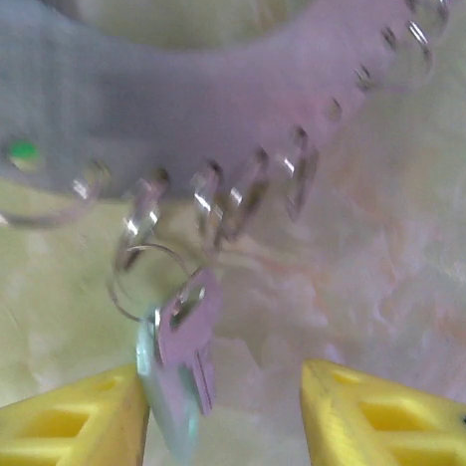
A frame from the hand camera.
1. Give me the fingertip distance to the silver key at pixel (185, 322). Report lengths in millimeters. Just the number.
17
